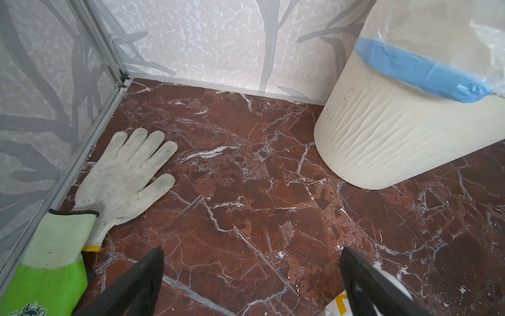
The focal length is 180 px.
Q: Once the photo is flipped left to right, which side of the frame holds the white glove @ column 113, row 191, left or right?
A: right
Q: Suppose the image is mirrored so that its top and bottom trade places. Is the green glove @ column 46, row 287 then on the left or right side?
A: left
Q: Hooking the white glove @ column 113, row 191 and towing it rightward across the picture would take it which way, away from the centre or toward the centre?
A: toward the centre
